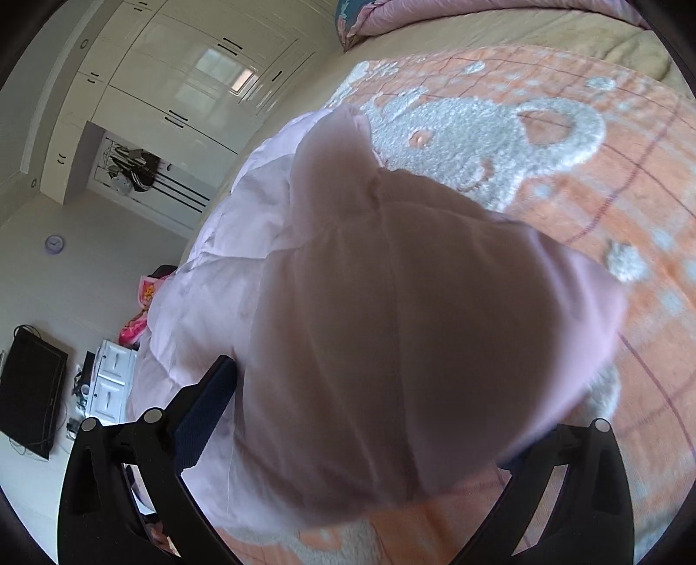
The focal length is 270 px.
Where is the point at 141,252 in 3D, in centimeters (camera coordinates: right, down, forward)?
(-221.0, -35.9, 223.8)

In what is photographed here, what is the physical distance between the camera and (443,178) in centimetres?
15.0

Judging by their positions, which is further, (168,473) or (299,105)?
(299,105)

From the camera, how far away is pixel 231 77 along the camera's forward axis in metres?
1.60

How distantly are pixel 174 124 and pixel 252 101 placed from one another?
748 millimetres

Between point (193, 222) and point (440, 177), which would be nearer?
point (440, 177)

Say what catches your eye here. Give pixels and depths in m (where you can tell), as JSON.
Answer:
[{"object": "jacket", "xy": [392, 348]}, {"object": "white cabinet", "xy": [109, 383]}, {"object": "black TV", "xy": [31, 396]}, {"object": "bright pink cloth", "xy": [139, 317], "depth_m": 1.514}]

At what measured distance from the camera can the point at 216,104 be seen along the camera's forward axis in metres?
1.73

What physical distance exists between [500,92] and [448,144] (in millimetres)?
68

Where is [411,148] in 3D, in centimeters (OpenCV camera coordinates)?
(5.2, -10.9, 18.9)

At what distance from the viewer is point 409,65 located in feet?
0.88

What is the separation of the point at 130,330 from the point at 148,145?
1682mm

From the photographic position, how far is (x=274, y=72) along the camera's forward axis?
1.69 meters

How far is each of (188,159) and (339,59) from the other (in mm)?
1943

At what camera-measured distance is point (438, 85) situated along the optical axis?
0.648ft

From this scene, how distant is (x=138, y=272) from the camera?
206.1 cm

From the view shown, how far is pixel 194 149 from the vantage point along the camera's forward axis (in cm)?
193.2
